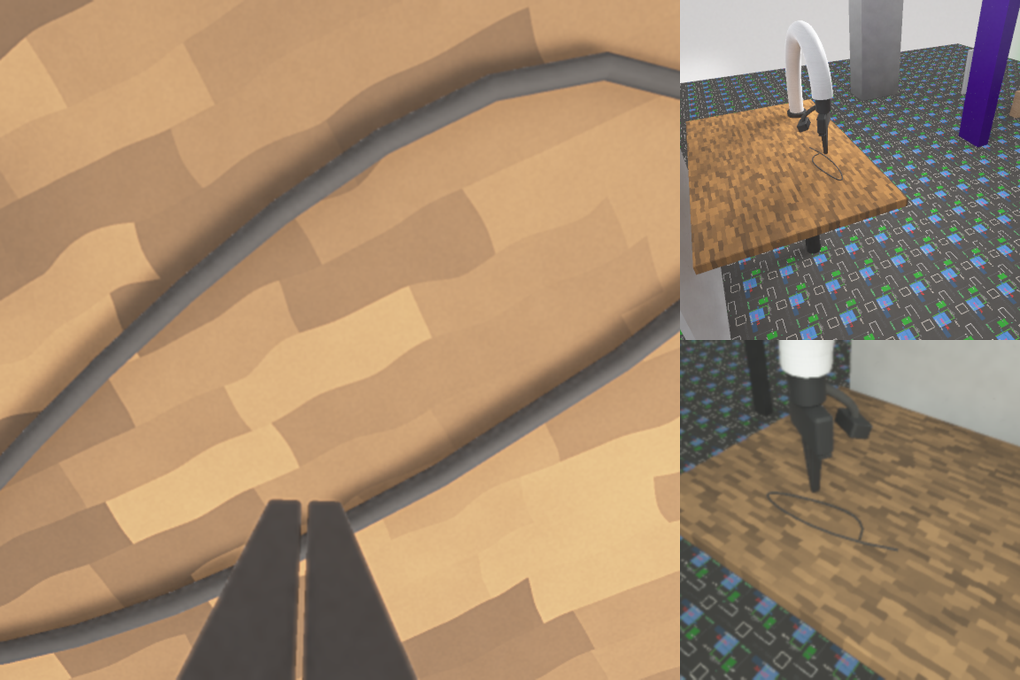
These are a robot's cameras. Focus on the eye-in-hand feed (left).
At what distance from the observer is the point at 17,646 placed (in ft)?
0.556

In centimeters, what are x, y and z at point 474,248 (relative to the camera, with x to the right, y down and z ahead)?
(2.4, -1.6, 15.0)

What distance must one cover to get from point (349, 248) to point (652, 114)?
0.184 feet

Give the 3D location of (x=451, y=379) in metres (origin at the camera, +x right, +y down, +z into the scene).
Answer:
(0.021, 0.007, 0.158)

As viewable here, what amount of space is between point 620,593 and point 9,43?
15.7cm

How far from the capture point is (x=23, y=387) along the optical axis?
0.155m

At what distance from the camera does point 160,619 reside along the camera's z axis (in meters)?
0.168

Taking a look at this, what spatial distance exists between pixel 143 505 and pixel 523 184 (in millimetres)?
95

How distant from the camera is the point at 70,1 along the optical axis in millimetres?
134

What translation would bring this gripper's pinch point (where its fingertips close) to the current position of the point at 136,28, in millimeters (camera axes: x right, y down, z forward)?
(-29, -77, 27)

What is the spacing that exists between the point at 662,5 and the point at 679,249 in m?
0.042

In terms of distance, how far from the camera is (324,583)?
0.290ft

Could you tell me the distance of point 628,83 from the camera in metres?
0.138

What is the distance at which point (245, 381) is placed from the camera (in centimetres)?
15.7

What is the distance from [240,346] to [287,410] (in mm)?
16

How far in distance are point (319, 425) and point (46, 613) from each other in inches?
2.80

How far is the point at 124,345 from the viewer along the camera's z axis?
149 mm

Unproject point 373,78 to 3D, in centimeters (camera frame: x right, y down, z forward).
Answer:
(0.6, -4.4, 14.0)

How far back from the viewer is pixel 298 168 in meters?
0.144
